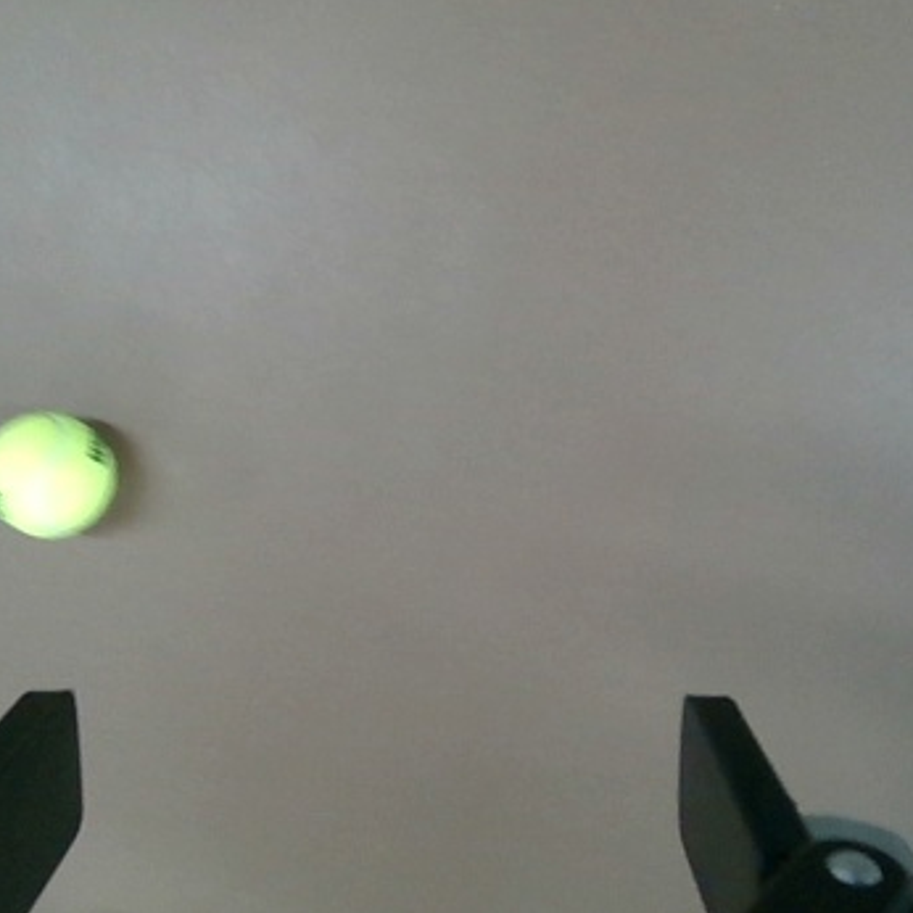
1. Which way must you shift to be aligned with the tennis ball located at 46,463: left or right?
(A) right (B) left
(B)
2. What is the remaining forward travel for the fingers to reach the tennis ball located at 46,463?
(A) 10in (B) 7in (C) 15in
(C)
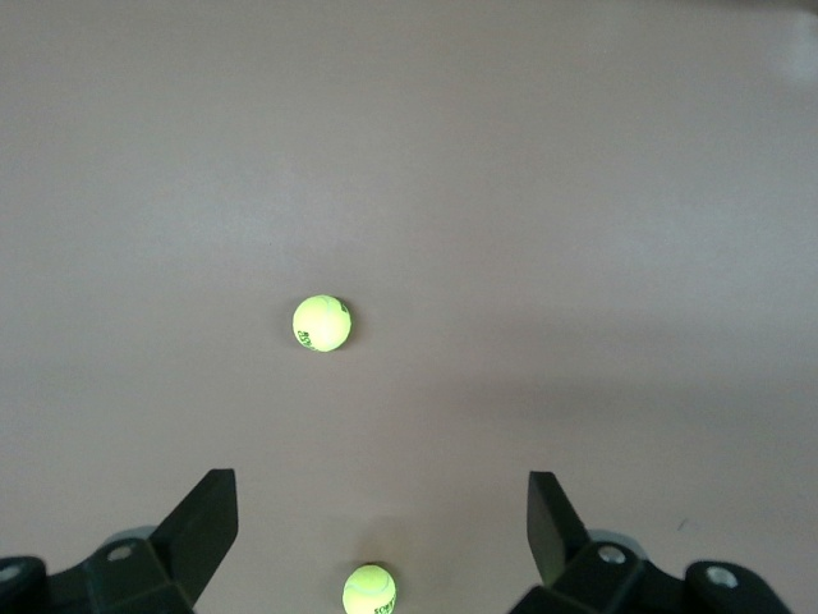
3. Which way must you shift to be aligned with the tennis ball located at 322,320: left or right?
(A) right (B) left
(B)
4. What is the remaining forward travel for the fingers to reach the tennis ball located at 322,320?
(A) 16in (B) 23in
(A)
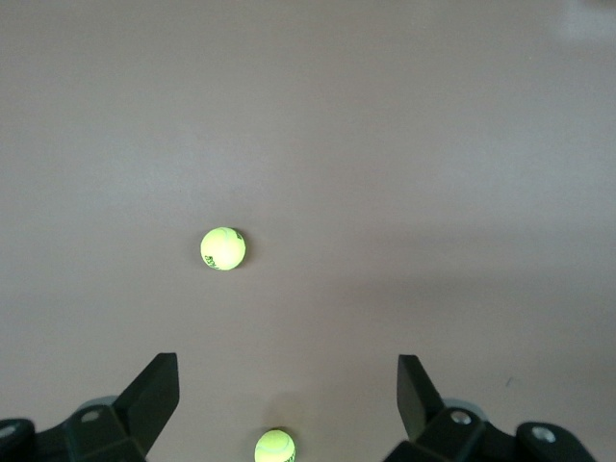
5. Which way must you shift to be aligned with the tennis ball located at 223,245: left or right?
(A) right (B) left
(B)
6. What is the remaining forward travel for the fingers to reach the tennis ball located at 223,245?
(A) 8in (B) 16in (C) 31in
(B)
